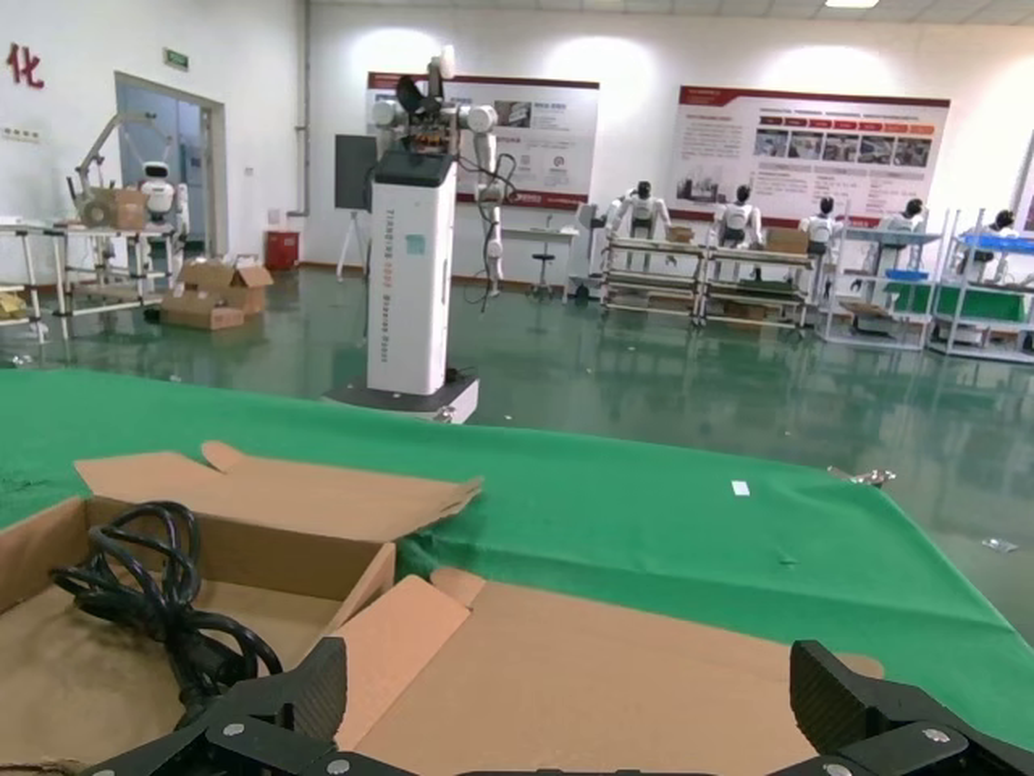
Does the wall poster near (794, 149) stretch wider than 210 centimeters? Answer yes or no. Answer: no
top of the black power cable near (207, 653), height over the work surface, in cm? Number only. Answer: 6.0
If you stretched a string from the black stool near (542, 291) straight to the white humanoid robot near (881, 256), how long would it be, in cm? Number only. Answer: 330.8
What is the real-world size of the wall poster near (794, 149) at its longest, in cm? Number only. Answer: 250.6
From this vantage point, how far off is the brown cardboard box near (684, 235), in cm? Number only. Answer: 644.1
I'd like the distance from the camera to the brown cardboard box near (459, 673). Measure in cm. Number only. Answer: 36.9
